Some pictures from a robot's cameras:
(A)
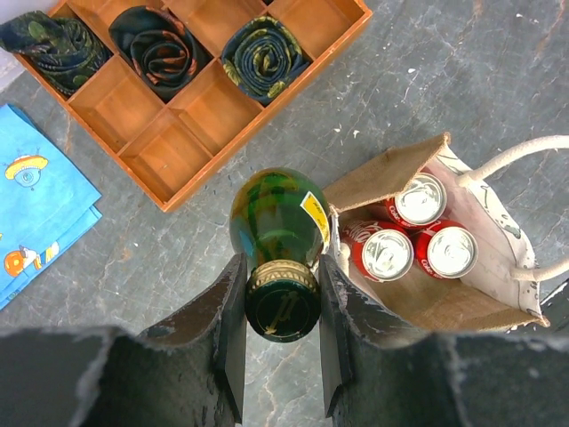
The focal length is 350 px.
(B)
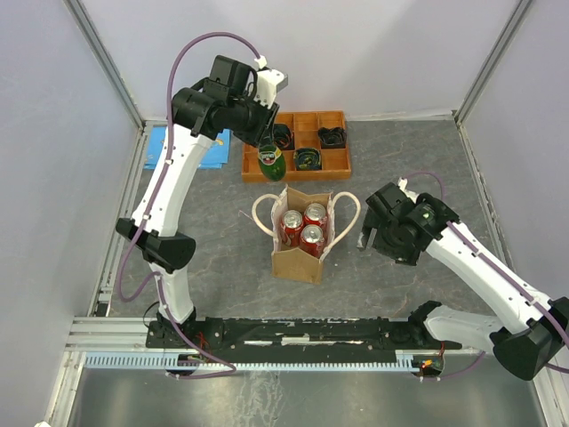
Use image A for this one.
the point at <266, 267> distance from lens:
0.123 m
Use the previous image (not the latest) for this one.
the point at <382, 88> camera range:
0.461 m
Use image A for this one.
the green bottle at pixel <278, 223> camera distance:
0.178 m
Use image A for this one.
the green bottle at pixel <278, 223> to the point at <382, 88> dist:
0.356 m
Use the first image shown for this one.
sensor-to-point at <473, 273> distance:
0.419 m
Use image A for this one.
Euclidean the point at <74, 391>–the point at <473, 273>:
0.461 m
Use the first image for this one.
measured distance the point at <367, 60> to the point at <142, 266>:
0.410 m
